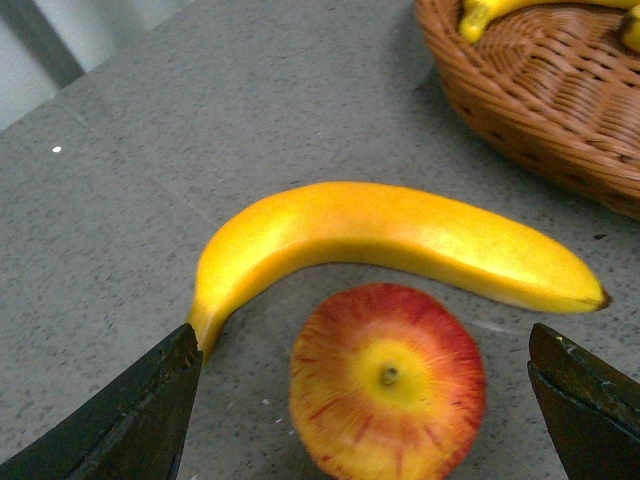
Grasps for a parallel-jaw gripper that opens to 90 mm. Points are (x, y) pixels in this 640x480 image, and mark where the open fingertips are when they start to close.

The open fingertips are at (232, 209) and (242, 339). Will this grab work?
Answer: No

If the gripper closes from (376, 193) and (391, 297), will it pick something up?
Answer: Yes

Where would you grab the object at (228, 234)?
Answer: [[368, 177], [382, 315]]

